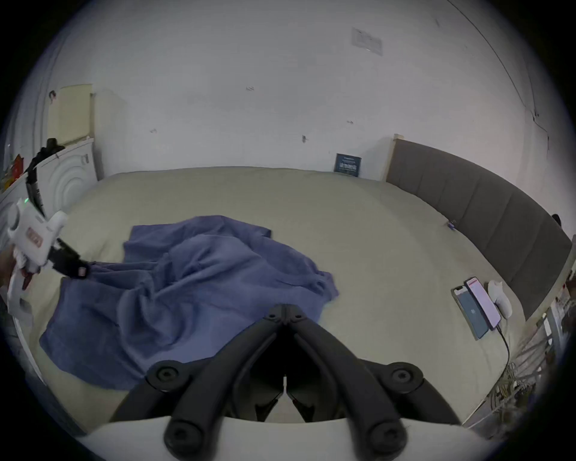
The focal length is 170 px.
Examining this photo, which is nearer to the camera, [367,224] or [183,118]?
[367,224]

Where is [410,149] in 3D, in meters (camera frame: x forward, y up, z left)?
(0.725, 0.460, -0.685)

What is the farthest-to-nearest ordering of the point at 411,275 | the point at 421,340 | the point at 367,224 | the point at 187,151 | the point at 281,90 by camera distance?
the point at 187,151 > the point at 281,90 > the point at 367,224 > the point at 411,275 > the point at 421,340

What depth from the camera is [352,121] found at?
850mm

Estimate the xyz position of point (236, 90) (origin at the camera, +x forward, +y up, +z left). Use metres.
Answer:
(0.707, 0.776, 0.288)

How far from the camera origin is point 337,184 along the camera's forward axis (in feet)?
2.452

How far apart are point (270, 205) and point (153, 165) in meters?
0.999

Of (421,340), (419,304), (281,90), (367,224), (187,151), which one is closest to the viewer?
(421,340)

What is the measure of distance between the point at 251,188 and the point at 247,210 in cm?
18.0

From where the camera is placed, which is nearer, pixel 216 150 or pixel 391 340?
pixel 391 340

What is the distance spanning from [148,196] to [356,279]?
70.7 centimetres

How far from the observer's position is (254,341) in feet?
0.222

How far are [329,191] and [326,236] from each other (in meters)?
0.324

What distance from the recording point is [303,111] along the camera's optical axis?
0.812 meters

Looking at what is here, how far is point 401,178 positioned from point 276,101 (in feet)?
2.720

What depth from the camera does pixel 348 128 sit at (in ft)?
2.878

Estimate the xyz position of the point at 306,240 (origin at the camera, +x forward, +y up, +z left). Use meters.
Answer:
(0.362, -0.021, -0.039)

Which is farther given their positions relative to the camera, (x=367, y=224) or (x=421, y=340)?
(x=367, y=224)

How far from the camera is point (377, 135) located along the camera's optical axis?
89.8 cm

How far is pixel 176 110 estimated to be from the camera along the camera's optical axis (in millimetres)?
705

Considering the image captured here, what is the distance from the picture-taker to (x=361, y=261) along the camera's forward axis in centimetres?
32.2

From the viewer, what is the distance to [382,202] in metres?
0.597

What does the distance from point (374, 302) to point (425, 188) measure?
72.2 cm
